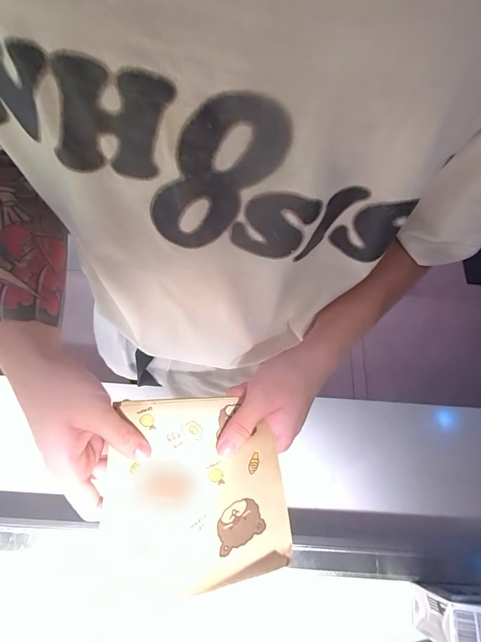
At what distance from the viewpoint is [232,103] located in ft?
0.562

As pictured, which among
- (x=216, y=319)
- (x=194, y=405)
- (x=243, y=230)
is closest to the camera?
(x=243, y=230)

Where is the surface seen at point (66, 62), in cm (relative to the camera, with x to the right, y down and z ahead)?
(-8.0, -11.8, 16.3)

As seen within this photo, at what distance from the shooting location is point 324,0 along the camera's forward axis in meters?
0.141

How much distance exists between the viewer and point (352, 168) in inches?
7.92

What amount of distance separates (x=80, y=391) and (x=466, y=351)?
6.661 feet

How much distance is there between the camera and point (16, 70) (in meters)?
0.171

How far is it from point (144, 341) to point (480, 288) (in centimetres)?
206.7

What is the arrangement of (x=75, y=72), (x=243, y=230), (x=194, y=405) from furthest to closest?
1. (x=194, y=405)
2. (x=243, y=230)
3. (x=75, y=72)

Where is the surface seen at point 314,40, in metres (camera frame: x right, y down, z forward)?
(0.030, -0.115, 0.152)

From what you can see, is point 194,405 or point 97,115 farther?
point 194,405

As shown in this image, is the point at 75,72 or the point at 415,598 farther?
the point at 415,598

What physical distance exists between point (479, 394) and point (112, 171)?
1.960 metres

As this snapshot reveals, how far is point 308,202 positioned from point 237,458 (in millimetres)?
196

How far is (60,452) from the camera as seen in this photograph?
225mm

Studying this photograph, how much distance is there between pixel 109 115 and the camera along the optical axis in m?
0.181

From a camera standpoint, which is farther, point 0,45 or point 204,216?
point 204,216

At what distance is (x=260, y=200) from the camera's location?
0.218 m

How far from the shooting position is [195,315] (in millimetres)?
320

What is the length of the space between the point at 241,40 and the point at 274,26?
0.014 m

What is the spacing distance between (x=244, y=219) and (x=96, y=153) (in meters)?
0.097

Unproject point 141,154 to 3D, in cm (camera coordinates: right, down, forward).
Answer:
(-5.6, -9.3, 19.7)

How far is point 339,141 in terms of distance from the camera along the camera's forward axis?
0.185m
